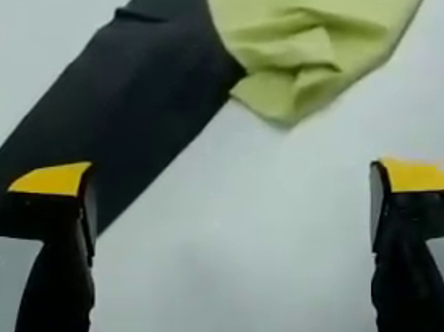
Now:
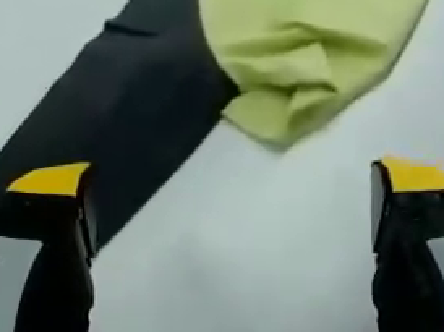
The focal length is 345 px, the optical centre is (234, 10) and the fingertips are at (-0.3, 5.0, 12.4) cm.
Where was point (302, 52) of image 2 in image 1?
[306, 35]
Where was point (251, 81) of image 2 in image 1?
[258, 64]
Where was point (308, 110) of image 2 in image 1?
[312, 89]
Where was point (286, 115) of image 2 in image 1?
[291, 95]
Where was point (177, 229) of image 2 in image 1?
[182, 219]
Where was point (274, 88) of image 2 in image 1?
[280, 69]
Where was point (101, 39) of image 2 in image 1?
[111, 26]
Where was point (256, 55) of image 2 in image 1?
[262, 40]
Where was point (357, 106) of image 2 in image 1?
[360, 85]
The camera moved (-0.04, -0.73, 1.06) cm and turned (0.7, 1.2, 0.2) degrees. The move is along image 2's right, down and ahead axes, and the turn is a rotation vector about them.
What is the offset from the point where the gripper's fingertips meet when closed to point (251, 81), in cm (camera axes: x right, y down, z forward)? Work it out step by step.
In image 1: (258, 64)
Lens distortion: too large to triangulate
Depth ~ 22.2 cm
Right of the camera = (x - centre x) * depth / focal length = (251 - 234) * 22.2 / 345 = 1.1 cm
Down from the camera = (y - centre y) * depth / focal length = (81 - 10) * 22.2 / 345 = 4.6 cm
Offset = (right, down, depth) - fingertips = (1.1, 4.6, 22.2) - (-0.3, 5.0, 12.4) = (1.4, -0.4, 9.8) cm
If I closed now, would that point be between the fingertips? no
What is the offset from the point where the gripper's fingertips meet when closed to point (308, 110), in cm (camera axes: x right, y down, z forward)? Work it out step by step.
In image 1: (312, 89)
Lens distortion: too large to triangulate
Depth ~ 19.7 cm
Right of the camera ~ 4.4 cm
Down from the camera ~ 6.0 cm
Offset = (right, down, depth) - fingertips = (4.4, 6.0, 19.7) - (-0.3, 5.0, 12.4) = (4.7, 1.0, 7.3) cm
If I closed now, would that point be between the fingertips? no
